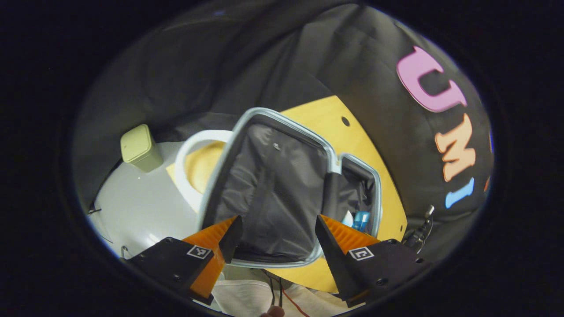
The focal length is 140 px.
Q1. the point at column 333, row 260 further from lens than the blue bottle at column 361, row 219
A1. No.

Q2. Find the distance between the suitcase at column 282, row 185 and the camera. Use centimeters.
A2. About 25.4cm from the camera.

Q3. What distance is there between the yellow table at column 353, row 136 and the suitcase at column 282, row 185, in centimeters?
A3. 44.9cm or so.

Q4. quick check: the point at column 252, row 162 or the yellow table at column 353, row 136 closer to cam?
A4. The closer one is the point at column 252, row 162.

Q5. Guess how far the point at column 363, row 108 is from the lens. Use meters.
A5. It's 0.558m away.

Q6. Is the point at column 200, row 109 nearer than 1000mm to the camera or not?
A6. Yes.

